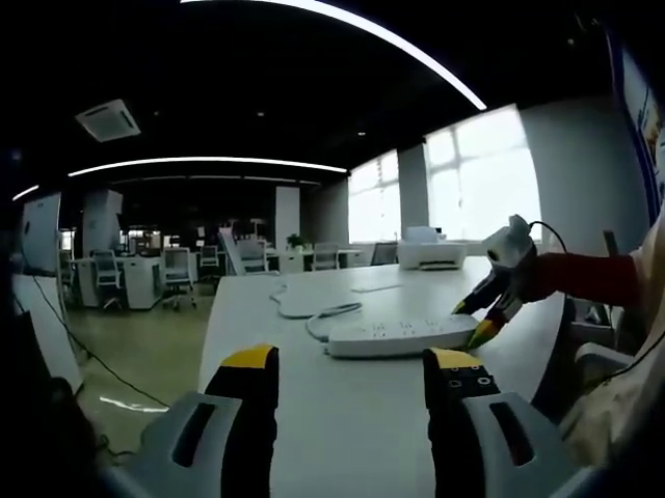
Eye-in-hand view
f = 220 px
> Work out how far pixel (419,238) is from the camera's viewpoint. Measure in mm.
Roughly 1520 millimeters from the viewpoint.
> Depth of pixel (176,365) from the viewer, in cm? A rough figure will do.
That's 116 centimeters.
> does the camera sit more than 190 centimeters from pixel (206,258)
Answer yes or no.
Yes.
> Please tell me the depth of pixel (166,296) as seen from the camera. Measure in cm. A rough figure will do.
283 centimeters.
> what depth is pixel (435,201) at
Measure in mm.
3119 millimeters from the camera.
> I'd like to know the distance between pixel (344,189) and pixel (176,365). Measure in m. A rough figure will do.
Close to 5.05 meters.
